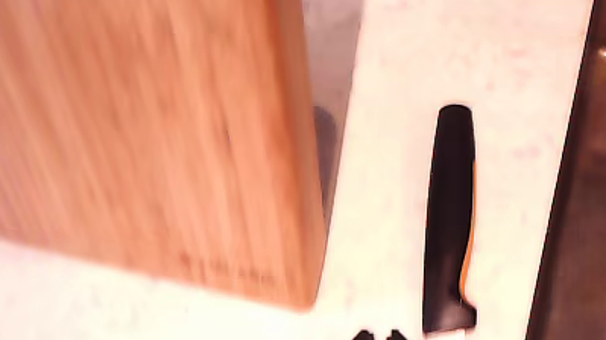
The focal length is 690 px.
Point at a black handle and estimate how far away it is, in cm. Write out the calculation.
Location: (447, 313)
Edge pixels: (427, 219), (471, 219)
Apparent size = 471 - 427 = 44 px
Real size ≈ 2.1 cm
Depth = focal length * real size / apparent size = 690 * 2.1 / 44 = 32.9 cm
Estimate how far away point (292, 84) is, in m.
0.257
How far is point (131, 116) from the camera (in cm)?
27.8
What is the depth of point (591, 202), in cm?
58.3
